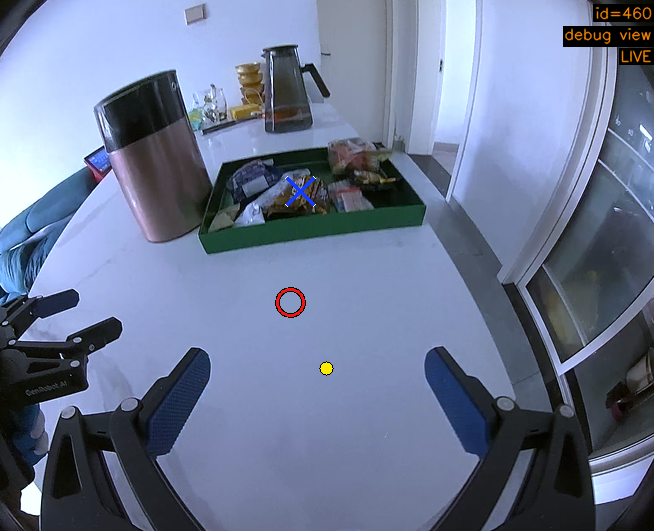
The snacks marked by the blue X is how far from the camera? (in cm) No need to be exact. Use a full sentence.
Relative to the camera, the snacks marked by the blue X sits at a depth of 32 cm.

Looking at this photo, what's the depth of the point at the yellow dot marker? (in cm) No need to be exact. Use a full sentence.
The point at the yellow dot marker has a depth from the camera of 21 cm.

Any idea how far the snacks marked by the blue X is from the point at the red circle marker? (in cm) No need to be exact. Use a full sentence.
The Euclidean distance from the snacks marked by the blue X to the point at the red circle marker measures 15 cm.

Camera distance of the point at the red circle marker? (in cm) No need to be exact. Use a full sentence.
The distance between the lens and the point at the red circle marker is 26 cm.

